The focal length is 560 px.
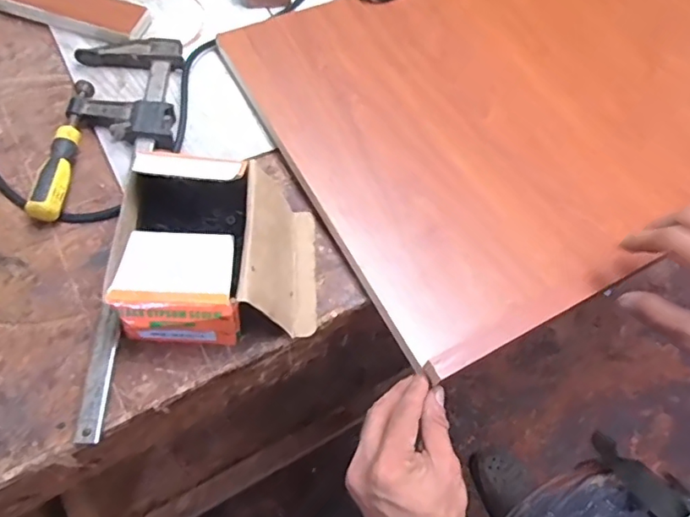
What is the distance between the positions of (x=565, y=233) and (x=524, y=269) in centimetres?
5.6

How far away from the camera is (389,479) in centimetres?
38.0

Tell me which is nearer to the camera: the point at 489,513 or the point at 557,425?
the point at 489,513

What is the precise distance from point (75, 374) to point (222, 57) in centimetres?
35.4

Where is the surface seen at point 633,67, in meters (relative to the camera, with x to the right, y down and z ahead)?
(0.321, -0.213, 0.622)

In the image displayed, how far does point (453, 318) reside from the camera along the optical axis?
463 millimetres

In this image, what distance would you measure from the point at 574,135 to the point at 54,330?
0.52 m

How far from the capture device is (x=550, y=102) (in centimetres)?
58.8

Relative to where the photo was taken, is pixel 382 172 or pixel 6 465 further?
pixel 382 172

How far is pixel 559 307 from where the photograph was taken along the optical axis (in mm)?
467

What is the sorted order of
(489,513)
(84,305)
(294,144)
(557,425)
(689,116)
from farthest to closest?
1. (557,425)
2. (489,513)
3. (689,116)
4. (294,144)
5. (84,305)

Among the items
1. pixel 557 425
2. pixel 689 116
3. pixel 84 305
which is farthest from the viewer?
pixel 557 425

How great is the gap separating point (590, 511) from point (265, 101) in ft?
1.51

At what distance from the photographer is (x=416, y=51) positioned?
23.67 inches

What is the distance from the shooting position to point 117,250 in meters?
0.41

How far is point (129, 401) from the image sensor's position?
422mm

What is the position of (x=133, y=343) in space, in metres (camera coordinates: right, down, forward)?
(-0.166, 0.067, 0.439)

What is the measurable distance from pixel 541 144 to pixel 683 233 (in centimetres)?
18.7

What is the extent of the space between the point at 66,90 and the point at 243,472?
0.69 meters

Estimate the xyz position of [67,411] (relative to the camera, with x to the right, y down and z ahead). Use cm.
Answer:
(-20.4, 11.3, 41.2)

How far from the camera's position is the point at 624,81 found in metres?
0.61

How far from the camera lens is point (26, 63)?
0.57 meters
